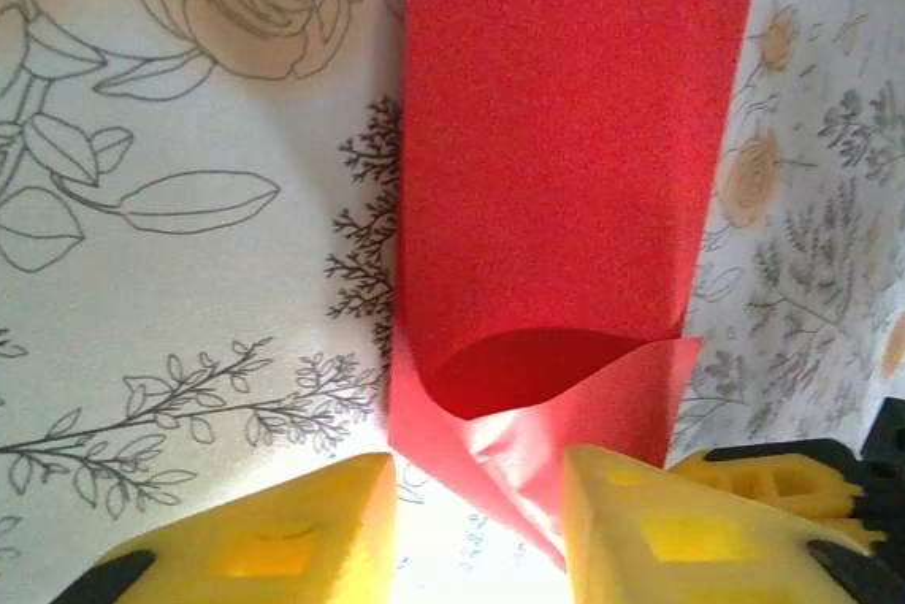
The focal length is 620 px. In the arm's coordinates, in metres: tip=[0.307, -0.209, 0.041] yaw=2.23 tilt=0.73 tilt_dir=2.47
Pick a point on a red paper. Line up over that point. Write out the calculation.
Red paper: pixel (577, 10)
Where the gripper would land: (389, 415)
Gap right in the image ≈ 0.043 m
Gap up in the image ≈ 0.070 m
Image right, in the arm's axes = (cos(yaw), sin(yaw)) = (cos(2.23), sin(2.23)) = (-0.612, 0.790)
Image up, in the arm's axes = (-sin(yaw), cos(yaw)) = (-0.790, -0.612)
Move = gap right × image right + gap up × image up = 0.043 × (-0.612, 0.790) + 0.070 × (-0.790, -0.612) = (-0.082, -0.009) m
New position = tip + move = (0.307, -0.209) + (-0.082, -0.009) = (0.225, -0.218) m
Distance to move = √((-0.082)² + (-0.009)²) = 0.082 m
Lined up to begin with (within 0.02 m)? 0.082 ≥ 0.02, so no
